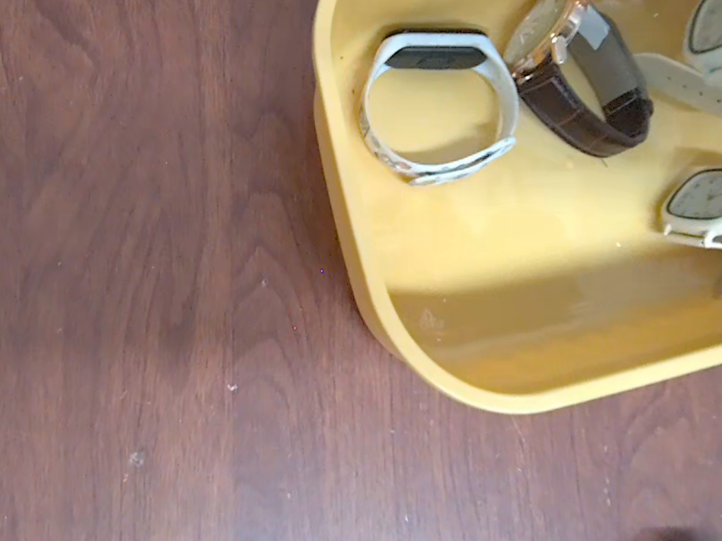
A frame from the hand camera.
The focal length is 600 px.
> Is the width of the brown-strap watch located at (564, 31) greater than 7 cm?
no
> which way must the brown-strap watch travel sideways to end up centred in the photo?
left
